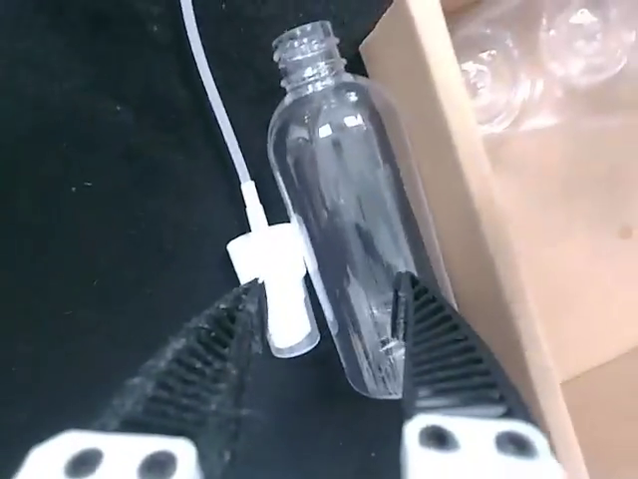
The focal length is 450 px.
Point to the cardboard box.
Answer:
(454, 170)

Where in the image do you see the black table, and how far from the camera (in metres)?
(110, 200), 0.147 metres

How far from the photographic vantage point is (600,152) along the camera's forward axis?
0.168m

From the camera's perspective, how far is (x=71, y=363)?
0.155 meters

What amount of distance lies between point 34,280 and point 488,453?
143 mm

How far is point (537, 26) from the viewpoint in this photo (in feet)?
0.505

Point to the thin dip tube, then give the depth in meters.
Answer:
[214, 110], 0.146 meters

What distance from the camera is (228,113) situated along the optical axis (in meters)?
0.147

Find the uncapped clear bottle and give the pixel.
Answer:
(339, 190)

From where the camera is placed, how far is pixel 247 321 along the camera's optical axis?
0.113 m

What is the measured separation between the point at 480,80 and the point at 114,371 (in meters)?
0.161

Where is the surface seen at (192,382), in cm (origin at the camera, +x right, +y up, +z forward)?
(-2.5, -3.1, 9.4)

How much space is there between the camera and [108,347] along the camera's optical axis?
0.155 meters

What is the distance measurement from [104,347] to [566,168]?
0.582 feet

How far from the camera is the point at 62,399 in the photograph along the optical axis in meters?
0.157

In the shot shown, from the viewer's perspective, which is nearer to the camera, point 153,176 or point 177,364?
point 177,364

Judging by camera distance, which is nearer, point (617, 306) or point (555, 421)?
point (555, 421)

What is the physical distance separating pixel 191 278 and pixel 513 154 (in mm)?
123

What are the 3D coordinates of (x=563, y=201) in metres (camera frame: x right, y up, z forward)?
(0.094, 0.013, 0.170)

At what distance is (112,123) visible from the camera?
0.470 feet
